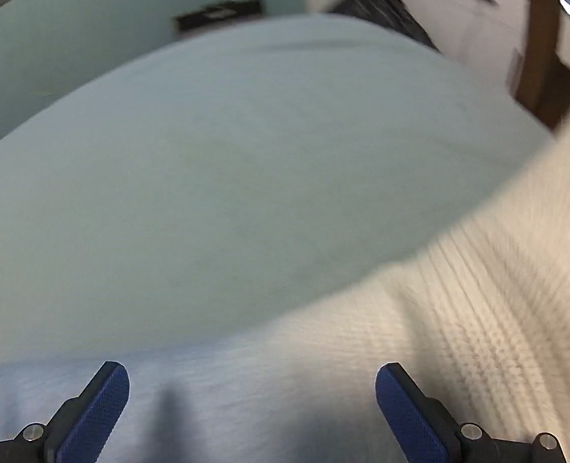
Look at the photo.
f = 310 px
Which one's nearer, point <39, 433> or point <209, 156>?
Point <39, 433>.

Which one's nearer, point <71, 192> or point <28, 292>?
Point <28, 292>.

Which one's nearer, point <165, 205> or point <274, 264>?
Point <274, 264>.

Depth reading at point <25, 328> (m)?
0.151 meters.

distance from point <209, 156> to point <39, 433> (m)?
0.222 meters.

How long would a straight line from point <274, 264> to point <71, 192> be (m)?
0.201 meters.

